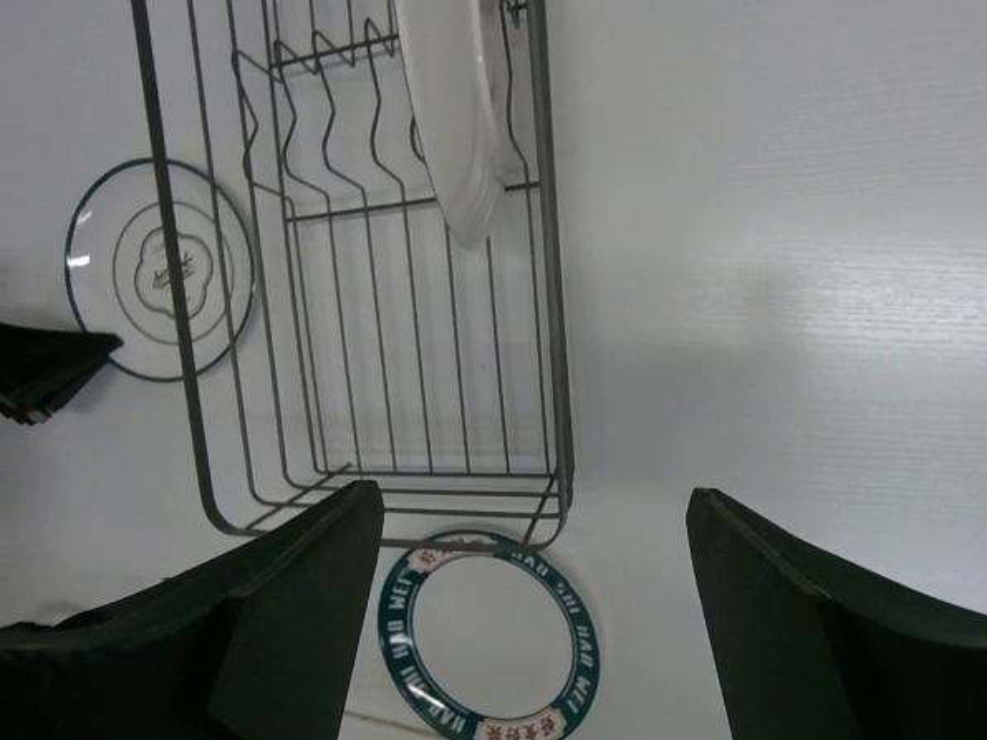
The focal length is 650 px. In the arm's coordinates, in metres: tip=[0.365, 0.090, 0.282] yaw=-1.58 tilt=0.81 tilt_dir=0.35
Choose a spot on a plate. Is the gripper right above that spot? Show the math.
Plate: at (502, 687)
Spot straight below the gripper: (691, 390)
Error right in the picture ≈ -0.137 m
Error up in the picture ≈ -0.234 m
Picture right, in the arm's axes = (cos(yaw), sin(yaw)) = (cos(-1.58), sin(-1.58)) = (-0.009, -1.000)
Picture up, in the arm's axes = (-sin(yaw), cos(yaw)) = (1.000, -0.009)
Move = error right * picture right + error up * picture up = -0.137 * (-0.009, -1.000) + (-0.234) * (1.000, -0.009) = (-0.233, 0.139) m
Target = tip + move = (0.365, 0.090) + (-0.233, 0.139) = (0.132, 0.229) m
Length of the move = sqrt((-0.233)^2 + 0.139^2) = 0.271 m
Lined up (within 0.02 m)? 0.271 >= 0.02, so no
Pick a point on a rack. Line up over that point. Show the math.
Rack: at (399, 356)
Spot straight below the gripper: (691, 390)
Error right in the picture ≈ -0.214 m
Error up in the picture ≈ 0.020 m
Picture right, in the arm's axes = (cos(yaw), sin(yaw)) = (cos(-1.58), sin(-1.58)) = (-0.009, -1.000)
Picture up, in the arm's axes = (-sin(yaw), cos(yaw)) = (1.000, -0.009)
Move = error right * picture right + error up * picture up = -0.214 * (-0.009, -1.000) + 0.020 * (1.000, -0.009) = (0.022, 0.214) m
Target = tip + move = (0.365, 0.090) + (0.022, 0.214) = (0.387, 0.304) m
Length of the move = sqrt(0.022^2 + 0.214^2) = 0.215 m
Lined up before the move (within 0.02 m)? 0.215 >= 0.02, so no
